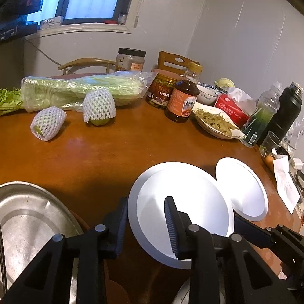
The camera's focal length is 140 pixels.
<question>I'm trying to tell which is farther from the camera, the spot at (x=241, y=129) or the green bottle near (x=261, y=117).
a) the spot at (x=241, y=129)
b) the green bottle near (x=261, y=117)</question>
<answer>a</answer>
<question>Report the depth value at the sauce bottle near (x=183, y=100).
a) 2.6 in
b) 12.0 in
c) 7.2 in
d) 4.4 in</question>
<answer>b</answer>
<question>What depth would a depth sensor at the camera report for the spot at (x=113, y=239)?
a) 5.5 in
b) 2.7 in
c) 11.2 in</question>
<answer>b</answer>
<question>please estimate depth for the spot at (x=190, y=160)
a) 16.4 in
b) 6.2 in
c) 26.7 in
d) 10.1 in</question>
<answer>d</answer>
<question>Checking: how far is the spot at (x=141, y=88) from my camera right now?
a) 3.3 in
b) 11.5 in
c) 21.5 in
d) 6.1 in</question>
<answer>b</answer>
